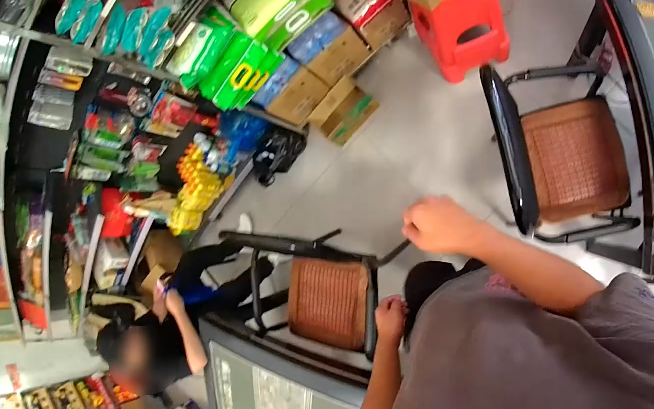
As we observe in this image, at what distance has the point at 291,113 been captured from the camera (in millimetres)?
1612

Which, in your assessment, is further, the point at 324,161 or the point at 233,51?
the point at 324,161

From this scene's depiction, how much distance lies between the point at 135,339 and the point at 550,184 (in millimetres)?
1674

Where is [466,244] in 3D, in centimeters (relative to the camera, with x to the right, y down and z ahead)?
(19.8, 5.8, 40.3)

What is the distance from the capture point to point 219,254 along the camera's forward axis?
5.786 feet

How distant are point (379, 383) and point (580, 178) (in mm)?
878

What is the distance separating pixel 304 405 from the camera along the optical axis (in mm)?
918

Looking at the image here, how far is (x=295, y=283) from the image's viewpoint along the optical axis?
126.2 cm

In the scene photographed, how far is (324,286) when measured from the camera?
1.19 meters

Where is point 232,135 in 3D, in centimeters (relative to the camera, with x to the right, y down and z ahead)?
(-53.5, -38.3, 163.0)

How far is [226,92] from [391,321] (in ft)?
3.32

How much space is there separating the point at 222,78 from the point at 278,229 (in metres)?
1.09

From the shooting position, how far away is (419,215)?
0.46 m

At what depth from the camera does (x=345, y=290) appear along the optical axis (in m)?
1.15

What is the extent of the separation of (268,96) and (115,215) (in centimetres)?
115.4

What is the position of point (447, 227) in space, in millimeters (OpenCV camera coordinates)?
(178, 34, 427)

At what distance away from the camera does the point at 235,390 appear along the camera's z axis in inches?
42.27

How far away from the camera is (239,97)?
1.16 metres

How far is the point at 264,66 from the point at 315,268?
835mm
